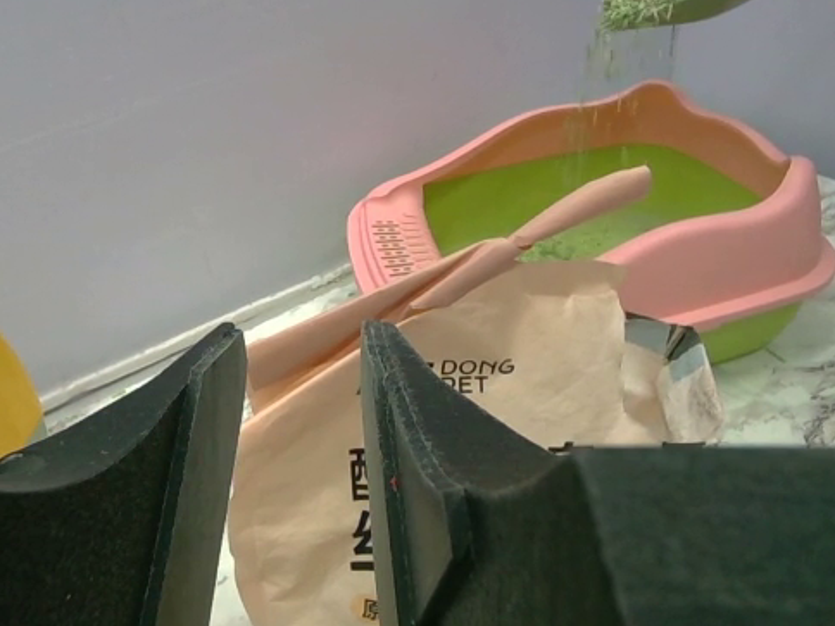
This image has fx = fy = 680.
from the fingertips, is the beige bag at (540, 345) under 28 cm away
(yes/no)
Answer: Yes.
